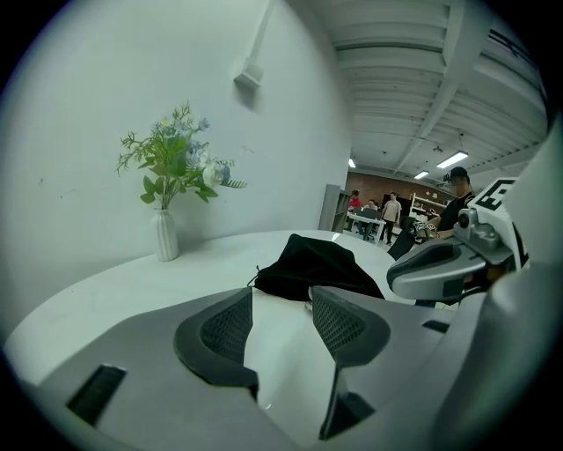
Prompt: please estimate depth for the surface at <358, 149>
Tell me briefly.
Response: It's 143.6 inches away.

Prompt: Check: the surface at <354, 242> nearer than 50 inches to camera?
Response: yes

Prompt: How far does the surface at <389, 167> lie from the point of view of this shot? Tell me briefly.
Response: It's roughly 169.4 inches from the lens.

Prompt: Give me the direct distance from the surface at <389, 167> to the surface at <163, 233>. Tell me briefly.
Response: 259.8 inches or so.

